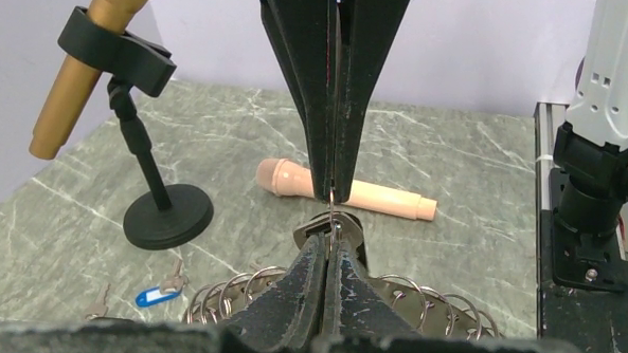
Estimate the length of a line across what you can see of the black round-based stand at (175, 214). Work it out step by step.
Actual size ≈ 10.8 cm
Edges: (125, 232), (211, 202)
Size in pixels = √((211 - 125)² + (232 - 202)²) = 91 px
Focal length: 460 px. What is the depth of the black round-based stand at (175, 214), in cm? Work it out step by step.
Distance = focal length · actual size / size in pixels = 460 · 10.8 / 91 = 54.6 cm
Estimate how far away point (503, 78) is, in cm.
75.5
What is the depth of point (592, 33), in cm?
38.1
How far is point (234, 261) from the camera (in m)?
0.529
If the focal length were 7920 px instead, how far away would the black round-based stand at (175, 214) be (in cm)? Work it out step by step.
Distance = focal length · actual size / size in pixels = 7920 · 10.8 / 91 = 940.0 cm
